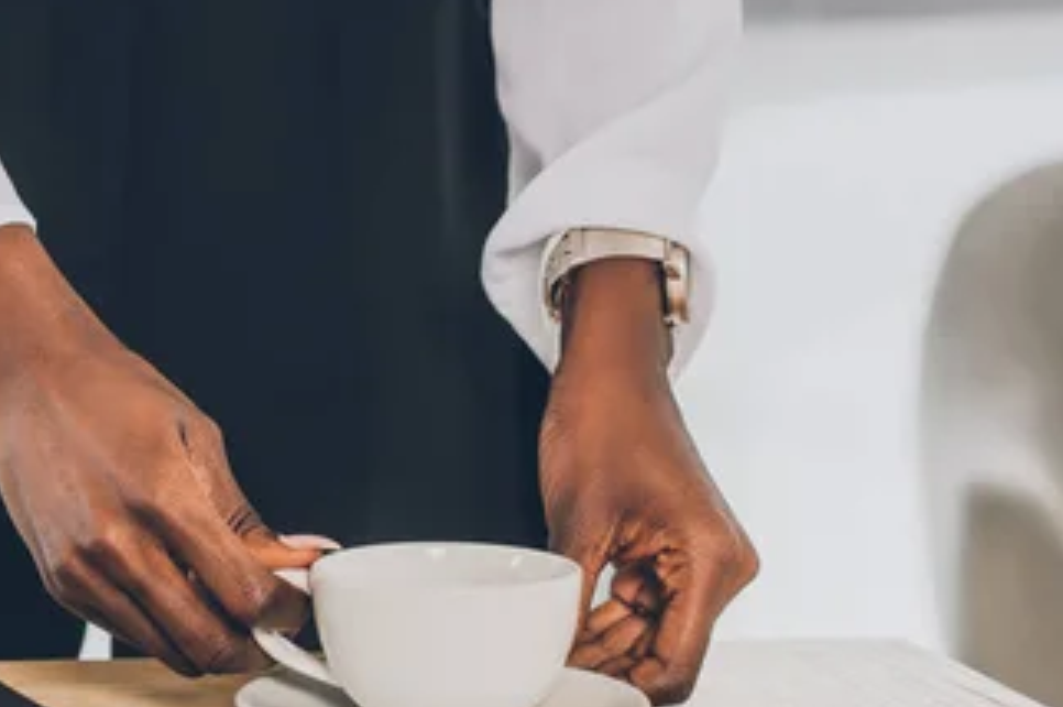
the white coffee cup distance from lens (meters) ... 1.56
